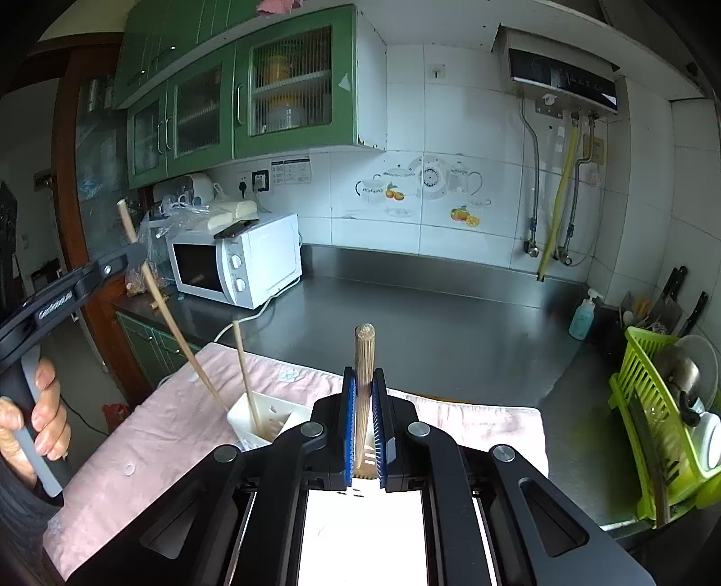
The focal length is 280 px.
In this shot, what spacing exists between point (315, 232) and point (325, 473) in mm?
1045

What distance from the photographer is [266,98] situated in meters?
0.606

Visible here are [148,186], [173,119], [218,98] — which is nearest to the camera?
[218,98]

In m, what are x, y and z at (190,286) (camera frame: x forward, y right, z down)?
(0.904, -0.634, -0.076)

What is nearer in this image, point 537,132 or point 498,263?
point 537,132

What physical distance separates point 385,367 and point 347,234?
0.573 m

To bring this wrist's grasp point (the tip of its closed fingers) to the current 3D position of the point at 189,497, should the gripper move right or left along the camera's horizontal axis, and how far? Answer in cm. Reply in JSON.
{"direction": "left", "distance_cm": 4.2}

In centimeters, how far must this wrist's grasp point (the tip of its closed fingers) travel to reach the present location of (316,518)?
31.7

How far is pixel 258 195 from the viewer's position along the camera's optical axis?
103.7cm

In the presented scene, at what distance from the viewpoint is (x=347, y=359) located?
2.100ft

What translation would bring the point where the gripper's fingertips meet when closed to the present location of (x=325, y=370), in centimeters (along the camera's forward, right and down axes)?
(47.2, -7.6, 10.5)

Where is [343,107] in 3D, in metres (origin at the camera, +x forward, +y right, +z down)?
(0.515, -0.038, -0.457)

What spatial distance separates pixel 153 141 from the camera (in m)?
0.743

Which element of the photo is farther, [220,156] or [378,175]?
[378,175]

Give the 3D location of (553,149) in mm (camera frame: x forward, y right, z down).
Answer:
(620, 622, -503)

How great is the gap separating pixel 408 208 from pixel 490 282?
382 mm

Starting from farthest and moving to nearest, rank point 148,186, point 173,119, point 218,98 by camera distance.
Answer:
point 148,186 → point 173,119 → point 218,98

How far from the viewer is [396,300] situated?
908 mm

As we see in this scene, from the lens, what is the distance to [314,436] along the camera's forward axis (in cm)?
7.3

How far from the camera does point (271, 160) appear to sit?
3.119 ft

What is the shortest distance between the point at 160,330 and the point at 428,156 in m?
1.090

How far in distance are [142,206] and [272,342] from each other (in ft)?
3.703

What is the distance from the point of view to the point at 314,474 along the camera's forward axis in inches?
2.54

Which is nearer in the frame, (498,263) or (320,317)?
(320,317)

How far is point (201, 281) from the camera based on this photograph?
87.2 cm

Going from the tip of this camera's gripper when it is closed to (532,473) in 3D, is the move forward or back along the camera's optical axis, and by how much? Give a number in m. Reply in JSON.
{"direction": "back", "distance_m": 0.079}

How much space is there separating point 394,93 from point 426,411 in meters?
0.924
